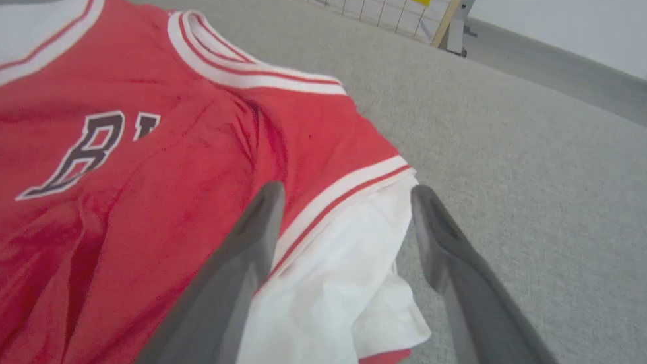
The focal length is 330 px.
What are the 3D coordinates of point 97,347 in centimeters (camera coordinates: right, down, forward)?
(-10.0, 7.4, 14.9)

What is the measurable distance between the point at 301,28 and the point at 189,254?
23.3cm

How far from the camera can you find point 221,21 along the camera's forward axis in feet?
0.952

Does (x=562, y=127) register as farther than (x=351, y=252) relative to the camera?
Yes

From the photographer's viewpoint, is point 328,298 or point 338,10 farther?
point 338,10

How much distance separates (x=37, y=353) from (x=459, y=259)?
178 millimetres

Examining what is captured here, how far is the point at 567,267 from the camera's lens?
0.210 meters

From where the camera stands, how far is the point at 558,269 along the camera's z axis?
0.208 metres

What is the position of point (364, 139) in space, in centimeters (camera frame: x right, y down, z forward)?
(2.8, -2.8, 21.3)

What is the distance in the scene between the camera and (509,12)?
0.827 meters

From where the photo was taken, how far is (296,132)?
205 mm

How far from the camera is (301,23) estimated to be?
1.019 ft

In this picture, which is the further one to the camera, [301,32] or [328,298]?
[301,32]

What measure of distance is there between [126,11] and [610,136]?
0.453m

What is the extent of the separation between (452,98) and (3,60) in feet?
1.152

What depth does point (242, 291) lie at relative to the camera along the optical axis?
2.89 inches

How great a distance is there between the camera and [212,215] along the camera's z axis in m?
0.188

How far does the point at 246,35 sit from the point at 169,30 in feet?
0.204

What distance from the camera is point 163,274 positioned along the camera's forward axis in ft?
0.551

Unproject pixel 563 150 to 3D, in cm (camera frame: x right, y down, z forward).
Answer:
(20.7, -2.7, 26.8)

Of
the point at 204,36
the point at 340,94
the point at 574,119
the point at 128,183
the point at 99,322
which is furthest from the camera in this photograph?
the point at 574,119

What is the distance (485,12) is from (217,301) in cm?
103.6

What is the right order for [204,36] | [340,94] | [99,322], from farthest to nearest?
1. [204,36]
2. [340,94]
3. [99,322]
